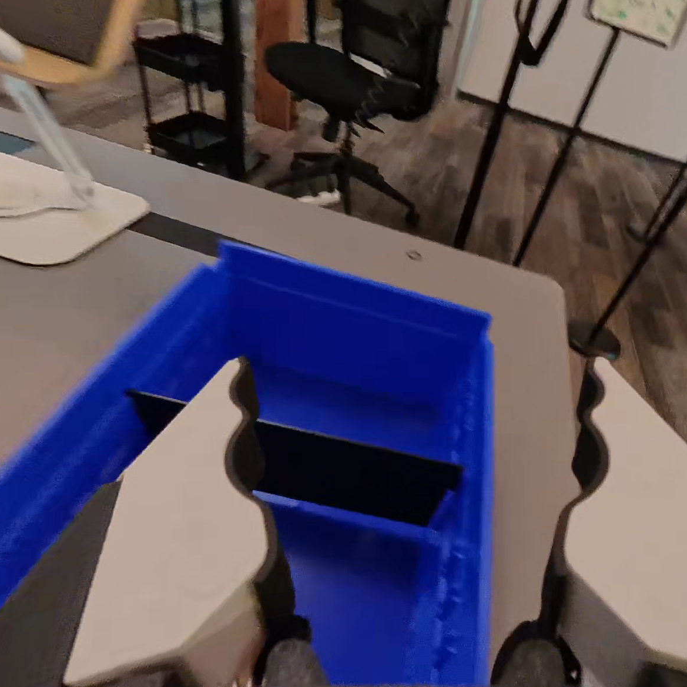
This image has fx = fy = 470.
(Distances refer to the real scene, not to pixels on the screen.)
<question>From the spot at pixel (x=580, y=664), how far is the spot at pixel (x=275, y=113)?</question>
<answer>about 309.4 centimetres</answer>
<question>Is it the spot at pixel (x=275, y=113) or the spot at pixel (x=567, y=114) that's farther from the camera?</question>
<answer>the spot at pixel (x=567, y=114)</answer>
<question>How far away does the spot at pixel (x=278, y=345) sit from the point where this was shot?</question>
<answer>about 42.3 centimetres</answer>
<question>Would the spot at pixel (x=580, y=664) be farther from the viewpoint than the spot at pixel (x=111, y=361)? (yes/no)</question>
<answer>no</answer>
<question>From where this photo was taken, how far away is the spot at pixel (x=180, y=27)?</question>
<answer>about 201.5 centimetres</answer>
<question>What's the straight distance from the spot at pixel (x=111, y=361) over to the spot at pixel (x=278, y=345)?</question>
<answer>about 16.1 centimetres</answer>
<question>So how far away from us is the spot at pixel (x=364, y=569) in this picture?</question>
<answer>about 29.5 centimetres</answer>
